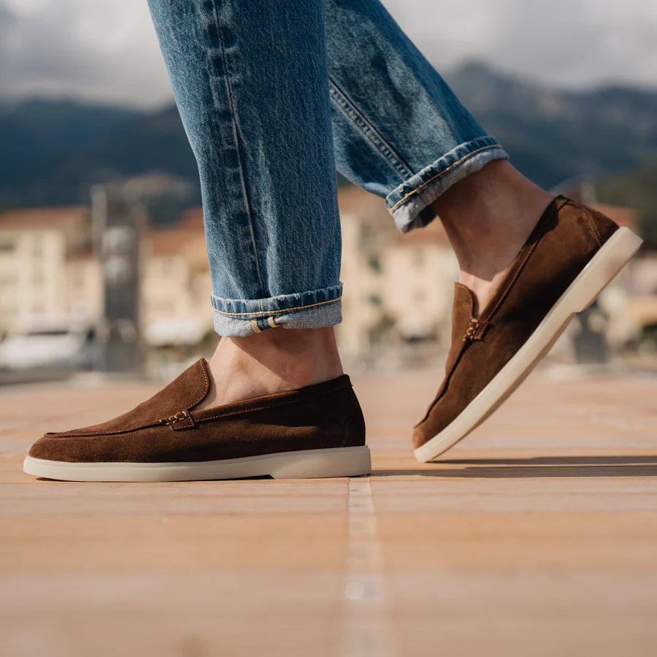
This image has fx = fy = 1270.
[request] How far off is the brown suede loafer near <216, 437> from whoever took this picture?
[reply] Roughly 108.7 cm.
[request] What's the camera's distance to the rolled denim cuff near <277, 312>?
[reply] Roughly 106.2 cm.
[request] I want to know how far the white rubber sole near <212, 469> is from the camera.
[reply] About 108.9 cm from the camera.
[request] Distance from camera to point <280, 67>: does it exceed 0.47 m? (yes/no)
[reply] Yes
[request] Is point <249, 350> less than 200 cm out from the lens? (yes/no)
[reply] Yes
